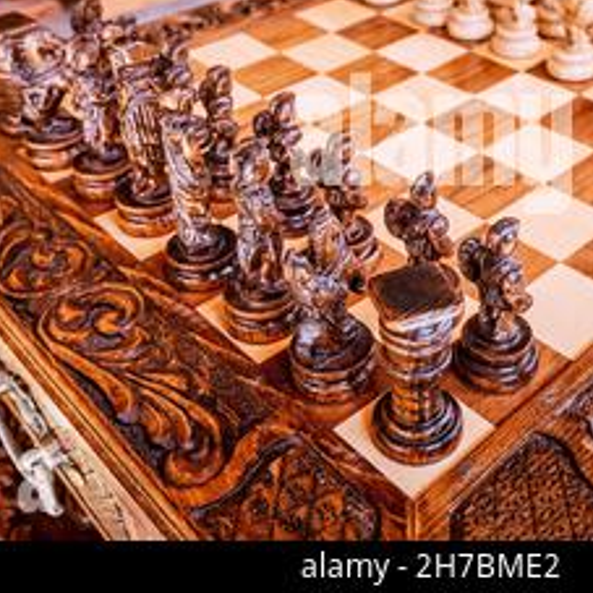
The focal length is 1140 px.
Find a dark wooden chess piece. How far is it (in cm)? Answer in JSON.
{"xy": [416, 361], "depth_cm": 47.7}
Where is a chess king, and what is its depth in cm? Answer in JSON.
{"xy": [194, 207], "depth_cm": 58.4}
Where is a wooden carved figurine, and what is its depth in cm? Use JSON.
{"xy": [257, 252], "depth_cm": 55.6}
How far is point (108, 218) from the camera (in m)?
0.641
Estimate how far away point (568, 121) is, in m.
0.728
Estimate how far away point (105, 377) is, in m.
0.534
